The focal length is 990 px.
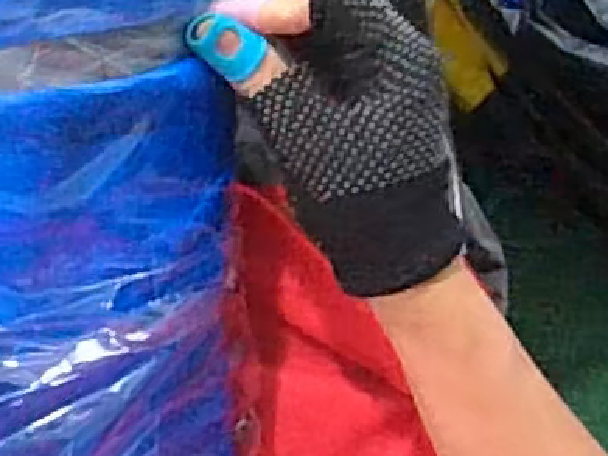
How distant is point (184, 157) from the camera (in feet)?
1.14

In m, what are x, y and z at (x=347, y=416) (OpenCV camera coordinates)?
(0.018, 0.082, 0.448)

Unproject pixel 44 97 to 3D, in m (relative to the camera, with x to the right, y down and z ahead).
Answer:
(-0.084, -0.042, 0.311)

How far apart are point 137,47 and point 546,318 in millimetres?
630

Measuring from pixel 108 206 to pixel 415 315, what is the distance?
11.8 centimetres

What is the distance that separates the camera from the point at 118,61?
1.049ft

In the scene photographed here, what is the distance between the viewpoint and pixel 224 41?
33.4cm

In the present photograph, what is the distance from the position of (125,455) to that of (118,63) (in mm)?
141

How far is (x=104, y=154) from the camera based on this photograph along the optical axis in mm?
328

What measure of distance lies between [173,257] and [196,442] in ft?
0.26

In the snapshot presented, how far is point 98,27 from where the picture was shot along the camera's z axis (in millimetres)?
311

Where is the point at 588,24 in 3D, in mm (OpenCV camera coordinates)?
(208, -151, 732)

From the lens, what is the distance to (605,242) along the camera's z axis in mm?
818

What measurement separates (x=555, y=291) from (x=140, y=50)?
23.97 inches

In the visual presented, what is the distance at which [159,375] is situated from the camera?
1.197 ft

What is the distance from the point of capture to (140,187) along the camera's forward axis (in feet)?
1.12

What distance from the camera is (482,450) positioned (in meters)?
0.38
